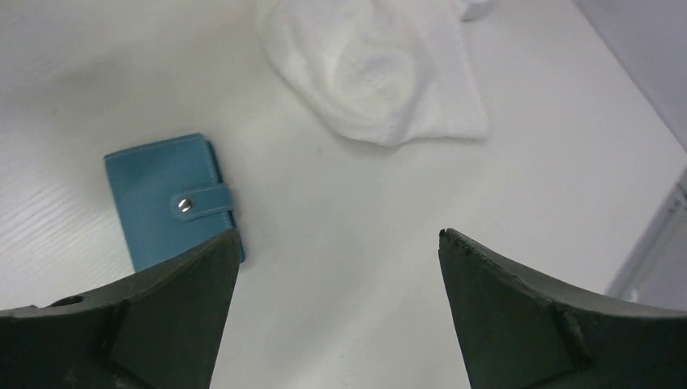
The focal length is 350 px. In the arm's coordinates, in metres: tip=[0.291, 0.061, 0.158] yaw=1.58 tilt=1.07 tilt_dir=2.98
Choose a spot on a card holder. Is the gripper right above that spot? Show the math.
Card holder: at (170, 190)
Spot straight below the gripper: (286, 243)
Offset right in the image ≈ -0.089 m
Offset up in the image ≈ 0.038 m
Image right, in the arm's axes = (cos(yaw), sin(yaw)) = (cos(1.58), sin(1.58)) = (-0.009, 1.000)
Image up, in the arm's axes = (-sin(yaw), cos(yaw)) = (-1.000, -0.009)
Move = offset right * image right + offset up * image up = -0.089 * (-0.009, 1.000) + 0.038 * (-1.000, -0.009) = (-0.037, -0.089) m
New position = tip + move = (0.291, 0.061) + (-0.037, -0.089) = (0.254, -0.028) m
Distance to move = sqrt((-0.037)^2 + (-0.089)^2) = 0.096 m
Lined up (within 0.02 m)? 0.096 >= 0.02, so no
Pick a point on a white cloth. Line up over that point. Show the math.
White cloth: at (368, 56)
Spot straight below the gripper: (286, 243)
Offset right in the image ≈ 0.058 m
Offset up in the image ≈ 0.156 m
Image right, in the arm's axes = (cos(yaw), sin(yaw)) = (cos(1.58), sin(1.58)) = (-0.009, 1.000)
Image up, in the arm's axes = (-sin(yaw), cos(yaw)) = (-1.000, -0.009)
Move = offset right * image right + offset up * image up = 0.058 * (-0.009, 1.000) + 0.156 * (-1.000, -0.009) = (-0.157, 0.057) m
New position = tip + move = (0.291, 0.061) + (-0.157, 0.057) = (0.134, 0.118) m
Distance to move = sqrt((-0.157)^2 + 0.057^2) = 0.167 m
Lined up already (within 0.02 m)? 0.167 >= 0.02, so no
